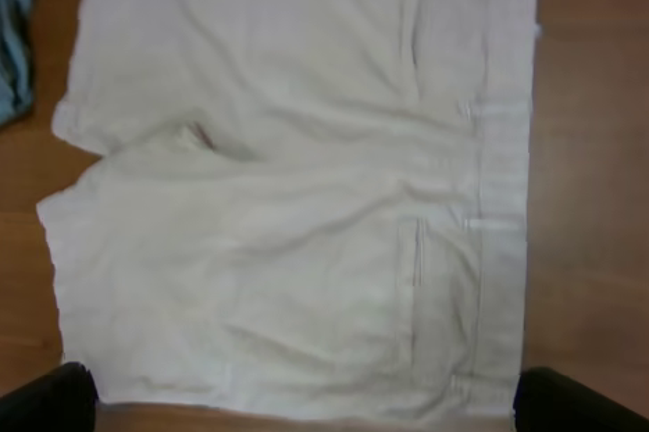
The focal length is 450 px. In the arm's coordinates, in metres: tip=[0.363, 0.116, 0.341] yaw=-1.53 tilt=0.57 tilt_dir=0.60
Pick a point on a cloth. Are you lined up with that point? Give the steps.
Cloth: at (285, 236)
Where the gripper would land: (424, 276)
Offset right in the image ≈ -0.144 m
Offset up in the image ≈ 0.038 m
Image right, in the arm's axes = (cos(yaw), sin(yaw)) = (cos(-1.53), sin(-1.53)) = (0.041, -0.999)
Image up, in the arm's axes = (-sin(yaw), cos(yaw)) = (0.999, 0.041)
Move = offset right × image right + offset up × image up = -0.144 × (0.041, -0.999) + 0.038 × (0.999, 0.041) = (0.032, 0.145) m
New position = tip + move = (0.363, 0.116) + (0.032, 0.145) = (0.395, 0.261) m
Distance to move = √(0.032² + 0.145²) = 0.148 m
Lined up (within 0.02 m)? 0.148 ≥ 0.02, so no
